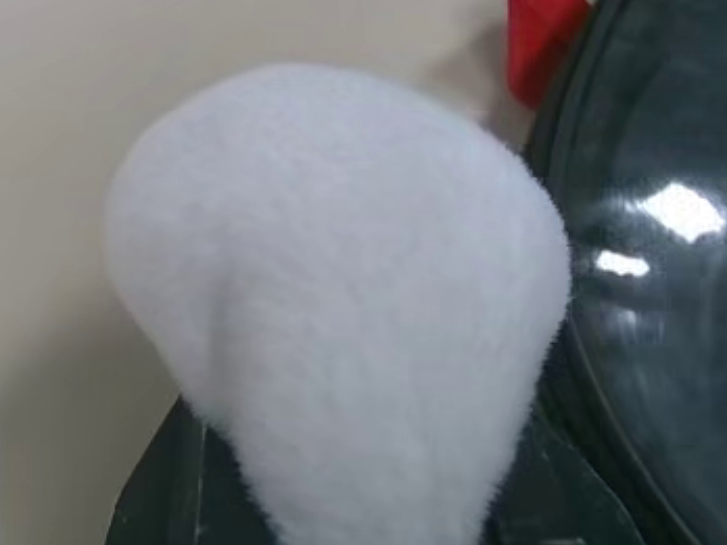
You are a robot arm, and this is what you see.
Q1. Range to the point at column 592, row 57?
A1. around 0.150 metres

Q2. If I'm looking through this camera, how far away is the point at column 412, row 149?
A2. around 0.071 metres

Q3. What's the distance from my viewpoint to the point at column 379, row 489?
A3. around 0.061 metres

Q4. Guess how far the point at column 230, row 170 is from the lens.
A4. around 0.070 metres

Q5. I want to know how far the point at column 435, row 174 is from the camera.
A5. around 0.070 metres

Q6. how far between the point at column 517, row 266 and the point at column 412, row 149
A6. around 0.013 metres

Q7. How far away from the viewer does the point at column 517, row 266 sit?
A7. around 0.071 metres

